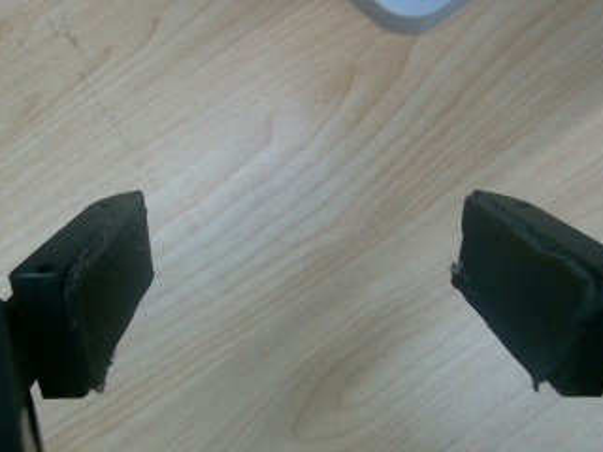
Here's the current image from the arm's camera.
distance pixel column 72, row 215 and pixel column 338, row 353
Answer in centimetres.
14.6
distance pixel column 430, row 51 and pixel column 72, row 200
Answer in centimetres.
20.0
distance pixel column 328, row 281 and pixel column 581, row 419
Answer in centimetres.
11.0
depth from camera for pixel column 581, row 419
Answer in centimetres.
16.3
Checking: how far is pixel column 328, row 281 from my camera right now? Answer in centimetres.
18.4
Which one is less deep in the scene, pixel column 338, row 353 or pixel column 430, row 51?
pixel column 338, row 353
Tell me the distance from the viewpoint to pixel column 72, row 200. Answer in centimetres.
20.2
